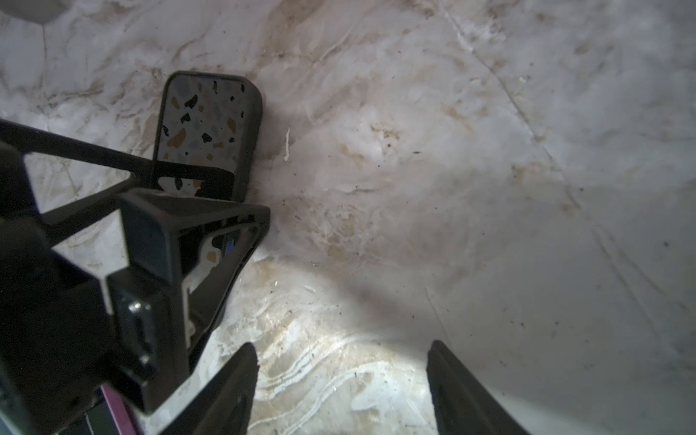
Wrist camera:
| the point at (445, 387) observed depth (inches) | 3.1 |
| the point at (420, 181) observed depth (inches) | 4.8 |
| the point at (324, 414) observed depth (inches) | 5.2 |
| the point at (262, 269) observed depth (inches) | 5.8 |
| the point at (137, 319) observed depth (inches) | 2.8 |
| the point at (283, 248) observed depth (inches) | 5.6 |
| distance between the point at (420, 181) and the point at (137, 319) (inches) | 4.7 |
